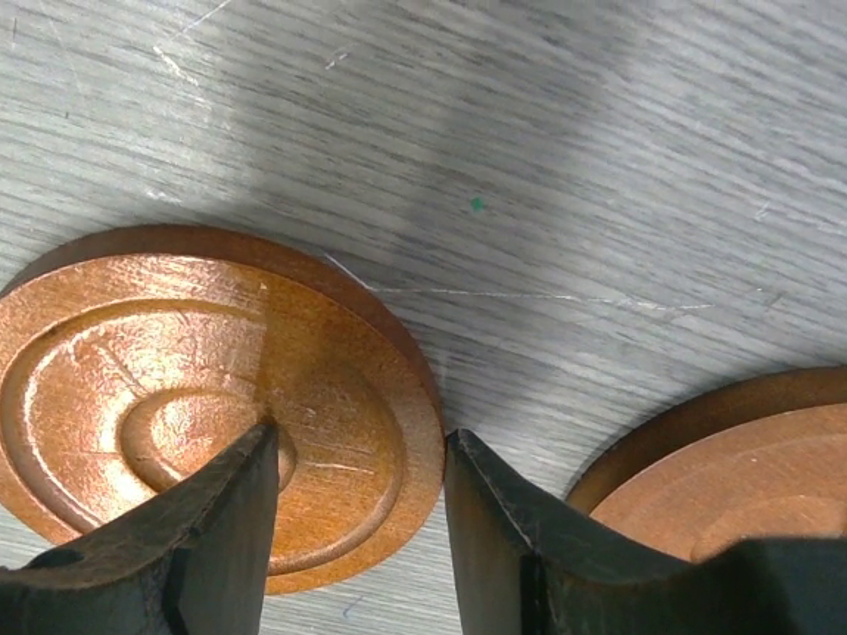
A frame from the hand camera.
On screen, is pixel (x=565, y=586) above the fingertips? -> no
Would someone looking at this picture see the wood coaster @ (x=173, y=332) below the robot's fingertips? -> no
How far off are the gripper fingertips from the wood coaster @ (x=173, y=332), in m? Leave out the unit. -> 0.049
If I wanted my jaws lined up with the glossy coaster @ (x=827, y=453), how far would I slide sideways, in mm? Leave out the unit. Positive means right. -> 104
